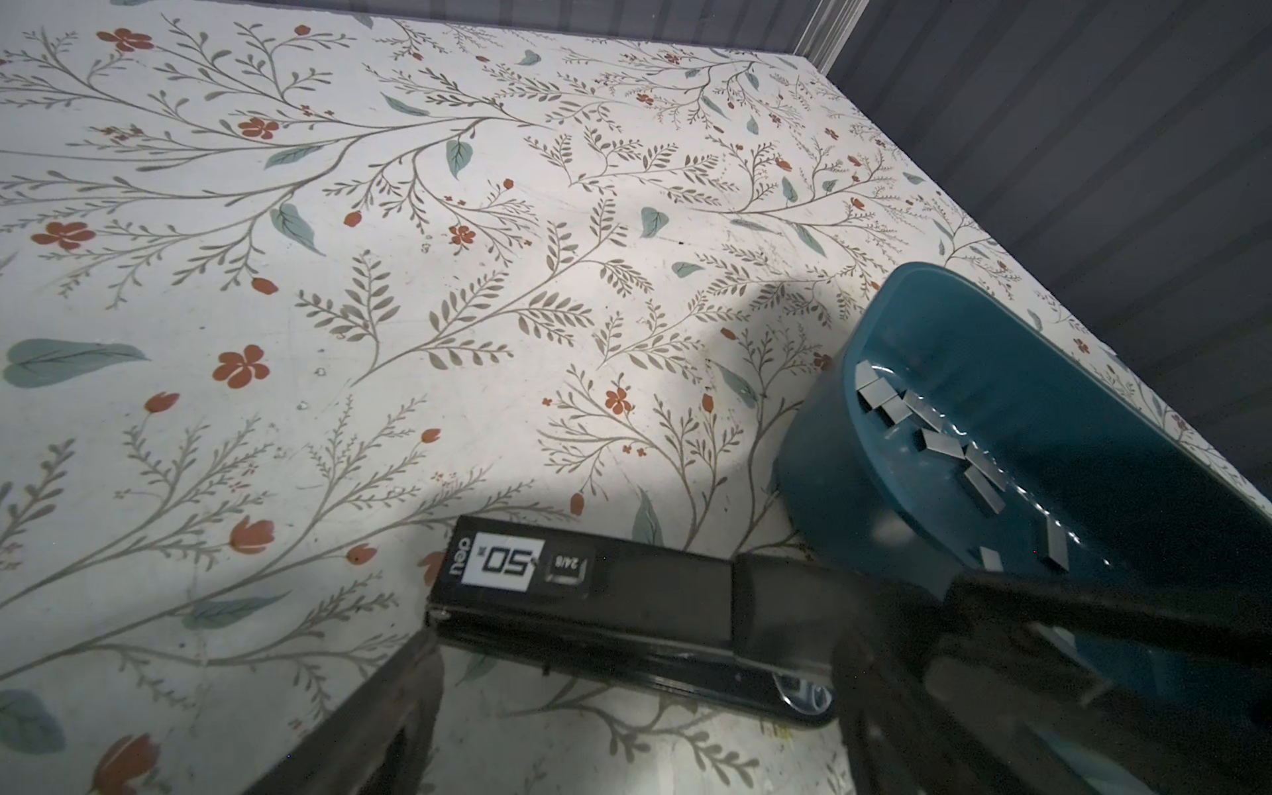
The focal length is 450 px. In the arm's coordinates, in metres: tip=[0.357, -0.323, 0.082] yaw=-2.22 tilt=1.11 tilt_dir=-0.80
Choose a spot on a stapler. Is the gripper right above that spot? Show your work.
Stapler: at (585, 598)
Spot straight below the gripper: (574, 683)
Error right in the picture ~ -0.006 m (as if seen from straight overhead; perspective puts the point's pixel right of the landing spot)
Error up in the picture ~ 0.016 m
Picture right, in the arm's axes = (cos(yaw), sin(yaw)) = (cos(-2.22), sin(-2.22)) = (-0.605, -0.797)
Picture up, in the arm's axes = (-sin(yaw), cos(yaw)) = (0.797, -0.605)
Move = error right * picture right + error up * picture up = -0.006 * (-0.605, -0.797) + 0.016 * (0.797, -0.605) = (0.016, -0.005) m
New position = tip + move = (0.357, -0.323) + (0.016, -0.005) = (0.373, -0.328) m
Length of the move = sqrt(0.016**2 + (-0.005)**2) = 0.017 m
Lined up (within 0.02 m)? 0.017 < 0.02, so yes
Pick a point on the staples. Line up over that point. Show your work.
Staples: at (984, 489)
Spot straight below the gripper: (574, 683)
Error right in the picture ~ 0.223 m
Error up in the picture ~ 0.090 m
Picture right, in the arm's axes = (cos(yaw), sin(yaw)) = (cos(-2.22), sin(-2.22)) = (-0.605, -0.797)
Picture up, in the arm's axes = (-sin(yaw), cos(yaw)) = (0.797, -0.605)
Move = error right * picture right + error up * picture up = 0.223 * (-0.605, -0.797) + 0.090 * (0.797, -0.605) = (-0.063, -0.232) m
New position = tip + move = (0.357, -0.323) + (-0.063, -0.232) = (0.294, -0.555) m
Length of the move = sqrt((-0.063)**2 + (-0.232)**2) = 0.240 m
Lined up before moving (within 0.02 m)? 0.240 >= 0.02, so no
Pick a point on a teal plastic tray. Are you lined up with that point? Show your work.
Teal plastic tray: at (860, 448)
Spot straight below the gripper: (574, 683)
Error right in the picture ~ 0.081 m
Error up in the picture ~ 0.060 m
Picture right, in the arm's axes = (cos(yaw), sin(yaw)) = (cos(-2.22), sin(-2.22)) = (-0.605, -0.797)
Picture up, in the arm's axes = (-sin(yaw), cos(yaw)) = (0.797, -0.605)
Move = error right * picture right + error up * picture up = 0.081 * (-0.605, -0.797) + 0.060 * (0.797, -0.605) = (-0.001, -0.101) m
New position = tip + move = (0.357, -0.323) + (-0.001, -0.101) = (0.356, -0.424) m
Length of the move = sqrt((-0.001)**2 + (-0.101)**2) = 0.101 m
Lined up (within 0.02 m)? 0.101 >= 0.02, so no
